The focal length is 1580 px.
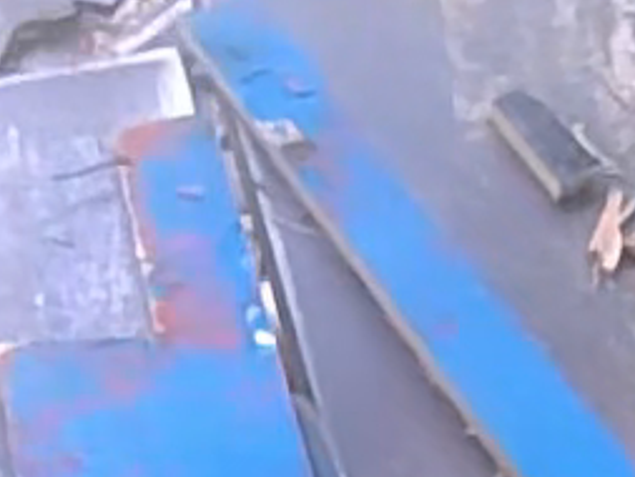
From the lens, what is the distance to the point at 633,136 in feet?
2.70

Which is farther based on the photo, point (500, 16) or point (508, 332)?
point (500, 16)

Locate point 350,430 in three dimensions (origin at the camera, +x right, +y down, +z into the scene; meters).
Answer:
(0.014, 0.087, 0.723)

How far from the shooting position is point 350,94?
0.81 meters

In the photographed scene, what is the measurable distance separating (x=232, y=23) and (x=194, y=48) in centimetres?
2.4

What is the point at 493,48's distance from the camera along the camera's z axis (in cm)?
84.3

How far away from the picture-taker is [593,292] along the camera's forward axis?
2.501 ft

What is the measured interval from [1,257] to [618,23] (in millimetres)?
351

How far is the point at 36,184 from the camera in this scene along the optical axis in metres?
0.79

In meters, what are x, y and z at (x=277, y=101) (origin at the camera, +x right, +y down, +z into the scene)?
(-0.020, -0.070, 0.805)

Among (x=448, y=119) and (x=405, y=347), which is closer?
(x=405, y=347)

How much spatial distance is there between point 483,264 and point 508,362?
56 mm

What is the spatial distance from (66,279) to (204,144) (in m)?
0.10

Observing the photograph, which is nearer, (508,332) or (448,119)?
(508,332)

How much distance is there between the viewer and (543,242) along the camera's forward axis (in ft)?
2.55

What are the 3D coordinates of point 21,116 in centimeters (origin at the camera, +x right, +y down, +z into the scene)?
(-15.3, -6.3, 81.0)

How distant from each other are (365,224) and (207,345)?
0.10 meters

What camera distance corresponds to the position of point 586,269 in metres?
0.77

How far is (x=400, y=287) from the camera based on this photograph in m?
0.75

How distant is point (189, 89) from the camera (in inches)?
32.39

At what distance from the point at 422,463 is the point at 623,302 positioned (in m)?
0.13
